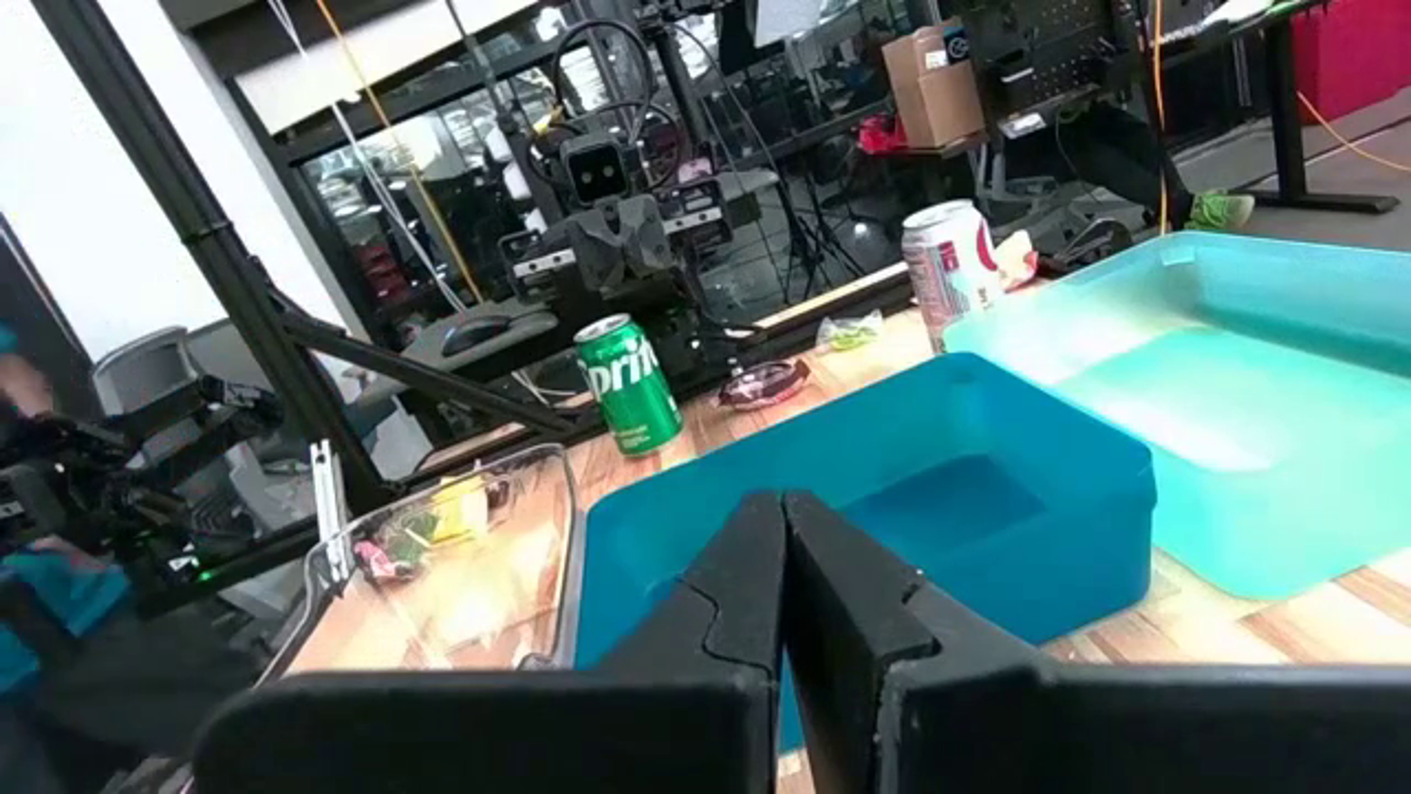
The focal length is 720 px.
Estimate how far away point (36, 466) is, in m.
0.67
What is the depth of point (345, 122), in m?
3.48
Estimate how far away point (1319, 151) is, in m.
3.18
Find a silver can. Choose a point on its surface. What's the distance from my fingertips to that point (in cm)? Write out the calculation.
Where the fingertips would meet: pixel (788, 519), depth ≈ 10.9 cm
Silver can: pixel (949, 245), depth ≈ 53.3 cm
Ahead = object depth - fingertip depth = 53.3 - 10.9 = 42.4 cm
Right of the fingertips ≈ 16.1 cm
Down from the fingertips ≈ -13.1 cm
Straight-line distance = √(ahead² + right² + down²) = √(42.4² + 16.1² + (-13.1)²) = 47.2 cm
